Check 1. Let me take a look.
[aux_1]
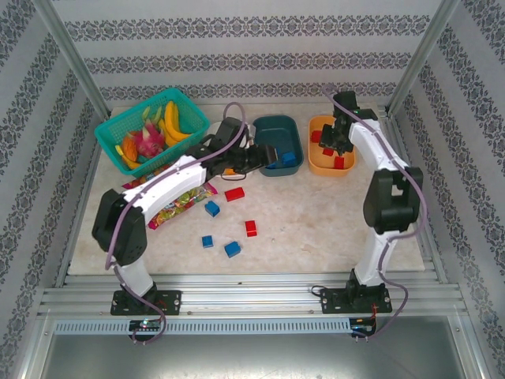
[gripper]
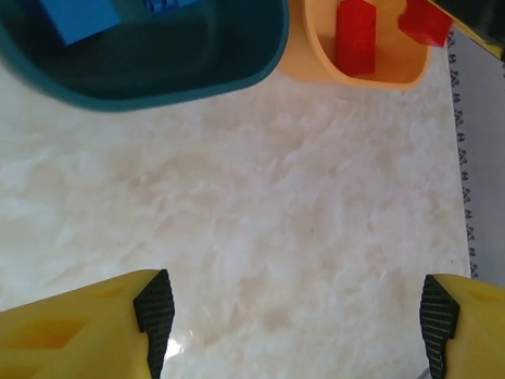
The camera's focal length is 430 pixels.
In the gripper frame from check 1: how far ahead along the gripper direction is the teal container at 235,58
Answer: 8.2 inches
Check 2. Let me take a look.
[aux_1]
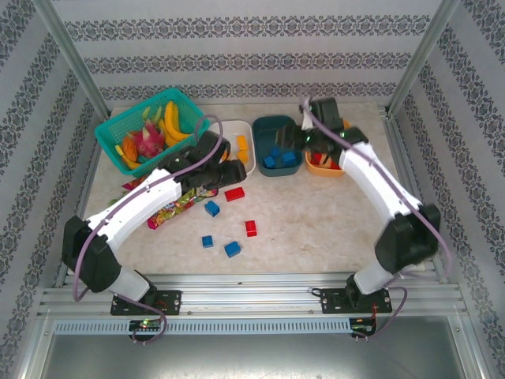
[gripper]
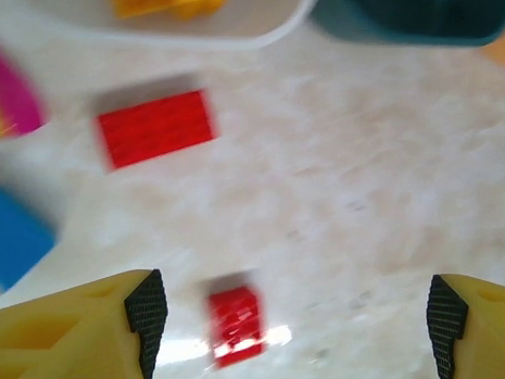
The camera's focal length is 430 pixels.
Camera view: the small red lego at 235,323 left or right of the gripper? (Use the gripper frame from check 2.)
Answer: left
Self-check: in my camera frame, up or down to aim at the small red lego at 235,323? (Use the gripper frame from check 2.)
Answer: down
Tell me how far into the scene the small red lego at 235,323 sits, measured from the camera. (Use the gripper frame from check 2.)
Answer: 10.4 inches
